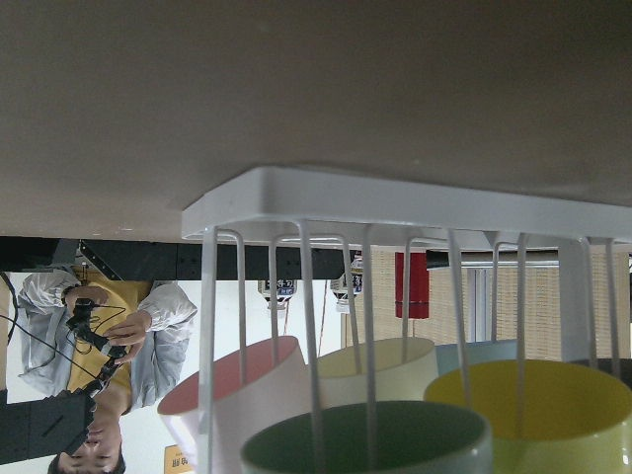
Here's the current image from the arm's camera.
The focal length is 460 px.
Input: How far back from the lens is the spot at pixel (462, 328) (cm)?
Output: approximately 18.9 centimeters
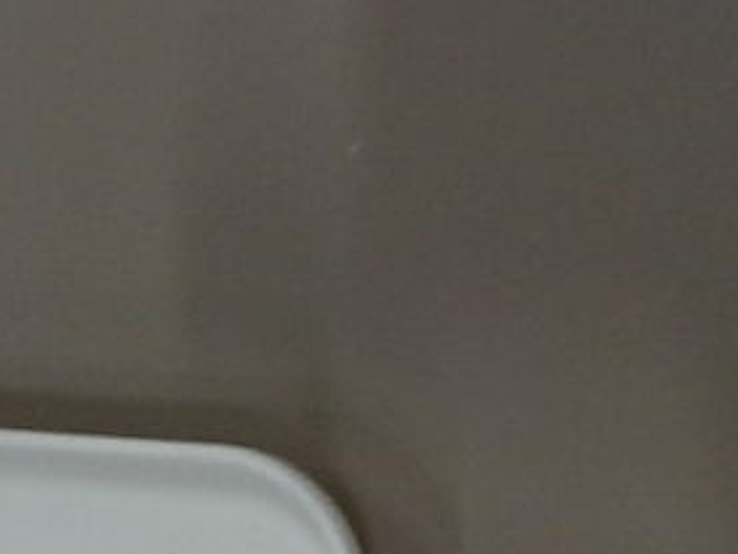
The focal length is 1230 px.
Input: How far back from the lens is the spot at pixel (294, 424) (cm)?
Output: approximately 26.6 centimeters
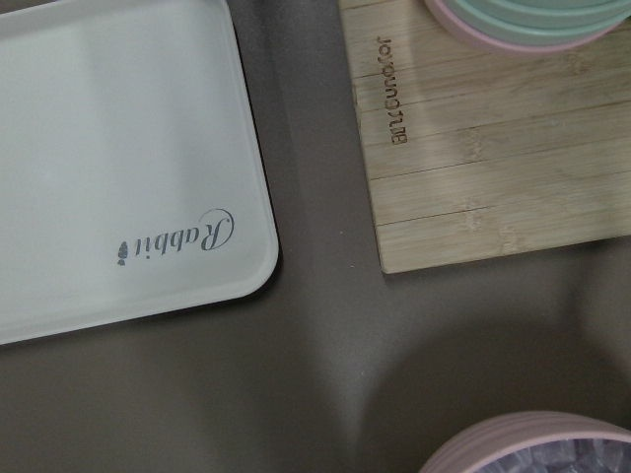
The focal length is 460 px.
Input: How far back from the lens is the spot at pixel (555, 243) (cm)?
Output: approximately 29.8 centimeters
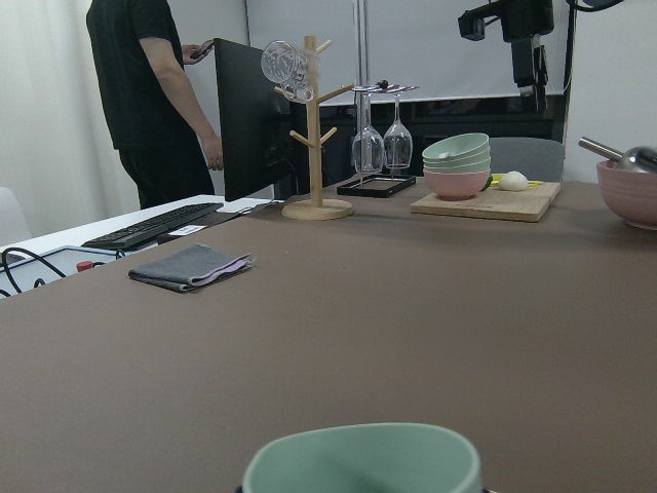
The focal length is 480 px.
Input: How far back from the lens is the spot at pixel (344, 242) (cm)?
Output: approximately 76.7 centimeters
